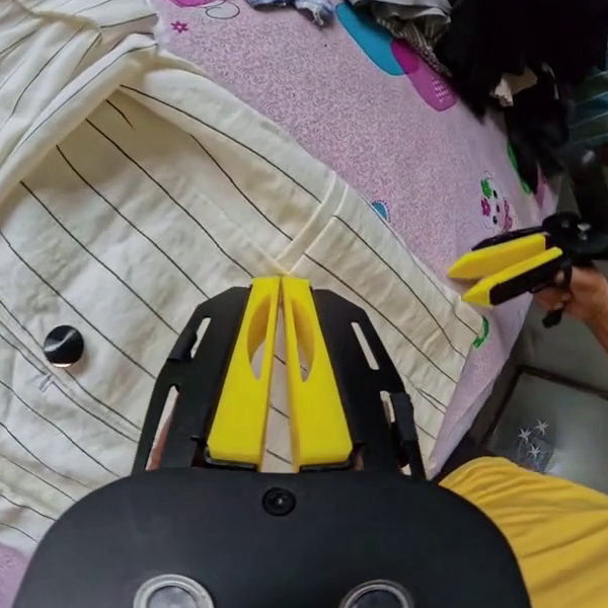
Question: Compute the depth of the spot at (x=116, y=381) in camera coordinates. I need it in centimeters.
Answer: Close to 13.2 centimeters.

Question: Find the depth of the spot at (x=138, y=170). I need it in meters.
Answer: 0.140 meters.

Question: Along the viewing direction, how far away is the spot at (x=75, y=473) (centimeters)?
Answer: 12.6 centimeters, roughly.

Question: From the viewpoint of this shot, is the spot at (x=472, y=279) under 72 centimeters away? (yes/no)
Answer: Yes

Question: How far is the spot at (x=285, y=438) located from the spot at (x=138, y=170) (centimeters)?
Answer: Estimated: 20.9 centimeters.

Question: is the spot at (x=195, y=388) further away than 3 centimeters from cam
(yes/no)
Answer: Yes

